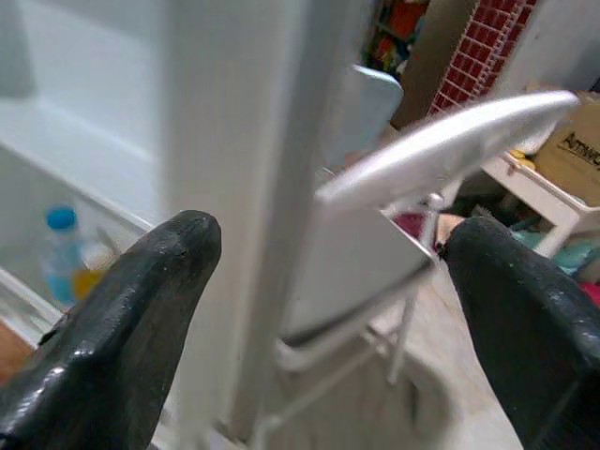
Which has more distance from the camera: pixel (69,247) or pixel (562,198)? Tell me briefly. Pixel (562,198) is more distant.
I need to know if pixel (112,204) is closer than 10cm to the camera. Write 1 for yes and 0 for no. 0
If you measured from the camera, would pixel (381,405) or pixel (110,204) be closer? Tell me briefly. Going with pixel (110,204).
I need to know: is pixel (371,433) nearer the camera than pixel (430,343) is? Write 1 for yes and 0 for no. 1
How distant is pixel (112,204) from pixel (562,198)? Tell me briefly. About 116.1cm, straight-line.
